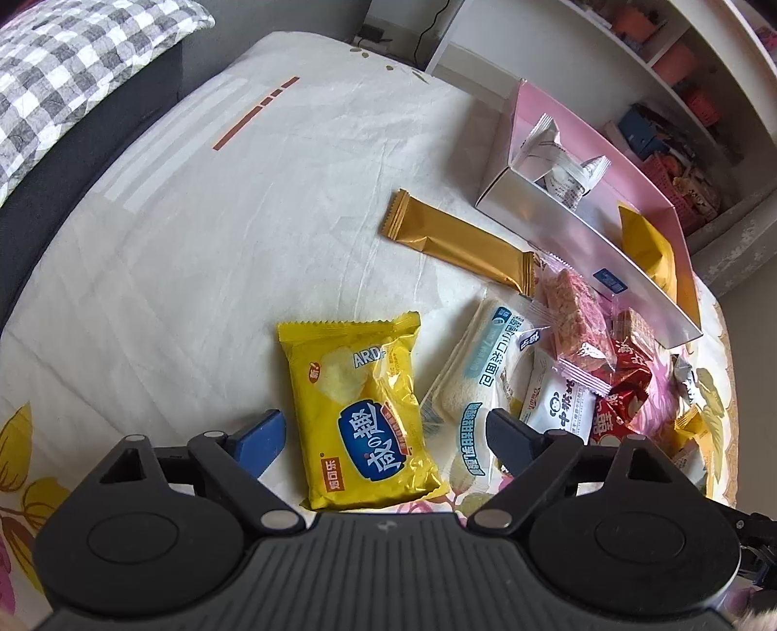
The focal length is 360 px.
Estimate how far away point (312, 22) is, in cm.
49.3
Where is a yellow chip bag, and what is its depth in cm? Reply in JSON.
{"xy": [365, 456], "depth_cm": 14.1}
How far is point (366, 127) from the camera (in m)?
0.239
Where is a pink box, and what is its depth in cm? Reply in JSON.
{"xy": [586, 237], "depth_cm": 22.4}
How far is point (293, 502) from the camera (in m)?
0.143
